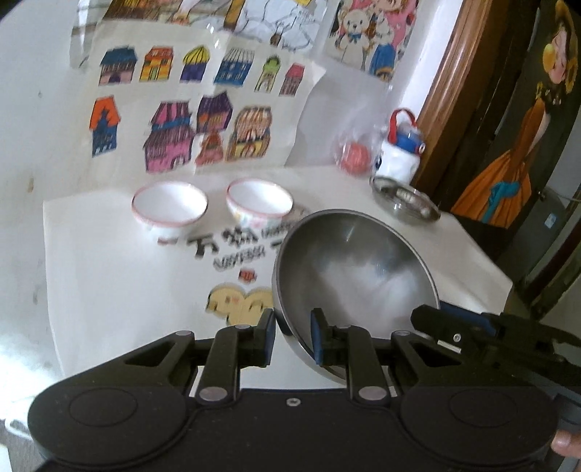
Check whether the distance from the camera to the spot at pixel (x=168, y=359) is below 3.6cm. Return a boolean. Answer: false
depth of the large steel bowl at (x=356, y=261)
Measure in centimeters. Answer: Somewhere near 20.1cm.
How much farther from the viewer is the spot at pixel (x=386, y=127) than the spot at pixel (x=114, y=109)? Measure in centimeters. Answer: Just about 31.0cm.
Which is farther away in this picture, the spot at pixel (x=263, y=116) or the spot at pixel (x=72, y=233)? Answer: Probably the spot at pixel (x=263, y=116).
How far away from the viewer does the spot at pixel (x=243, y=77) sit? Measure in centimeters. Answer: The spot at pixel (x=243, y=77) sits about 34.6cm away.
